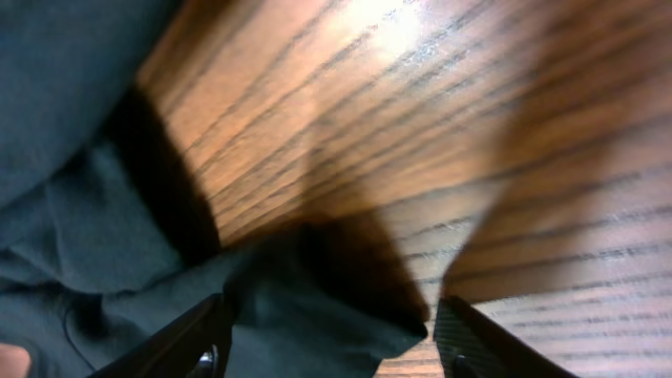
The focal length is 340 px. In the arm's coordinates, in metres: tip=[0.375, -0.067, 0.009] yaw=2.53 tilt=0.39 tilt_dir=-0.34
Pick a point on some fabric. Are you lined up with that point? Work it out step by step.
Fabric: pixel (101, 279)
Spot straight below the gripper: (344, 287)
Error right in the image ≈ -0.090 m
Error up in the image ≈ -0.015 m, after correcting for the viewing angle (in raw pixels, the point is above the landing spot)
Image right, in the arm's axes = (cos(yaw), sin(yaw)) = (cos(2.53), sin(2.53)) = (-0.819, 0.574)
Image up, in the arm's axes = (-sin(yaw), cos(yaw)) = (-0.574, -0.819)
Move = error right × image right + error up × image up = -0.090 × (-0.819, 0.574) + (-0.015) × (-0.574, -0.819) = (0.082, -0.039) m
Goal = tip + move = (0.375, -0.067) + (0.082, -0.039) = (0.457, -0.106) m
Length of the move = √(0.082² + (-0.039)²) = 0.091 m
Lined up (within 0.02 m)? 0.091 ≥ 0.02, so no
